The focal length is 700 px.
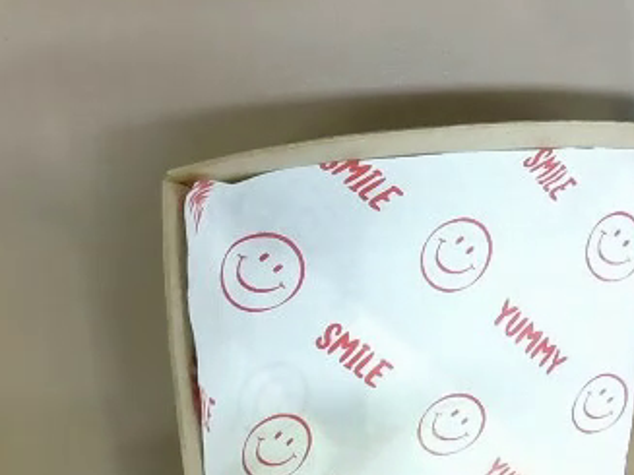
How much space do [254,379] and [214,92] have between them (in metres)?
0.063

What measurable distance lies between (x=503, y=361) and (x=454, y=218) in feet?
0.134

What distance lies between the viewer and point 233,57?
14.6 centimetres

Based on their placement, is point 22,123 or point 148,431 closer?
point 22,123

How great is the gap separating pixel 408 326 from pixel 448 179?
0.035m

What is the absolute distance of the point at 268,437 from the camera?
15.8 cm

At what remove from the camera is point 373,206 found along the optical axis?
147mm

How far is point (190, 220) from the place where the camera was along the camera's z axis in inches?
5.20

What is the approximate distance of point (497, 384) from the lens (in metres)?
0.170

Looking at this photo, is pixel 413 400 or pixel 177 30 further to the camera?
pixel 413 400

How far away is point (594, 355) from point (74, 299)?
0.131 m

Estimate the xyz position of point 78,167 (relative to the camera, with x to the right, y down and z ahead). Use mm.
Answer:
(-51, -16, 144)

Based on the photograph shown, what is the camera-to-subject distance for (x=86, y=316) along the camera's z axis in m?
0.151

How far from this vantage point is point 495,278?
0.162 m

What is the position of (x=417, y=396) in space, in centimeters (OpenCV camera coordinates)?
(2.5, 3.8, 16.6)

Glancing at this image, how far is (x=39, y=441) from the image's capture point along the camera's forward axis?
0.155m
